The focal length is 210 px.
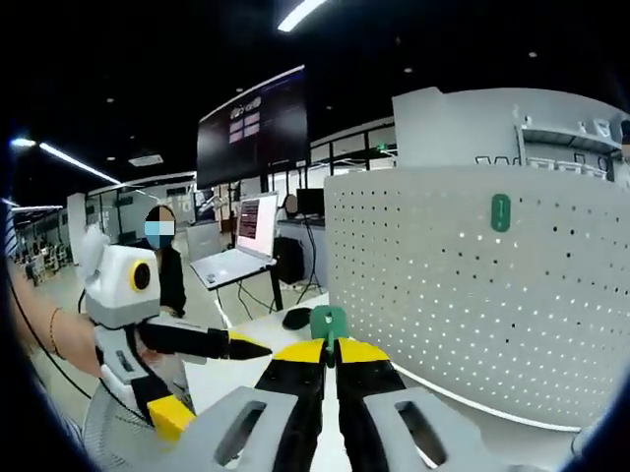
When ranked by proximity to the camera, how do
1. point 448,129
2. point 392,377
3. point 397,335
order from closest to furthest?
point 392,377 < point 397,335 < point 448,129

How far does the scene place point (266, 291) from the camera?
2.462 m

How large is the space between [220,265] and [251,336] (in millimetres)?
349

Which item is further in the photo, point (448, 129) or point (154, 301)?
point (448, 129)

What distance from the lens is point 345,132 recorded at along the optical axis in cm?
419.2

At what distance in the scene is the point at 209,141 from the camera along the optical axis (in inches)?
28.16

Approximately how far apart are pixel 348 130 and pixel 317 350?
186.54 inches

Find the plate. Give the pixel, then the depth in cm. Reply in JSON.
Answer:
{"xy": [472, 295], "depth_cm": 22.3}

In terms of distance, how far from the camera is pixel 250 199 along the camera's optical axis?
2.745 ft

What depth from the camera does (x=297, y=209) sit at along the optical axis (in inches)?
118.98

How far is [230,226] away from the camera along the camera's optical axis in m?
4.371

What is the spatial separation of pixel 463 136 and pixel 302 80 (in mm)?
2480

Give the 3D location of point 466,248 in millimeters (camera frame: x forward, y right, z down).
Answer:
(226, 178, 8)

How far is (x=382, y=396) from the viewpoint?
5.2cm

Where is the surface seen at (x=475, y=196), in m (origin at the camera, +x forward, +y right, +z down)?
(0.203, 0.181, -0.056)

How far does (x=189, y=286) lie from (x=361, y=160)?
3993 mm

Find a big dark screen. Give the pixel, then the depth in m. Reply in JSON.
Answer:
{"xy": [252, 128], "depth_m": 0.599}

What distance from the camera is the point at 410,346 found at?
0.317 meters

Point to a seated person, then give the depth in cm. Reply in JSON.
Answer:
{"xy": [167, 270], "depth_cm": 79.7}

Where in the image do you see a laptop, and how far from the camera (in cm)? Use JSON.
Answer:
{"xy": [241, 258], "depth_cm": 77.9}

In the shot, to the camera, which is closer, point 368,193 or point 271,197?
point 368,193

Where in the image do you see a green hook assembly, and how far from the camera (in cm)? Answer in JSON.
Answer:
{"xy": [329, 321], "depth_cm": 13.0}
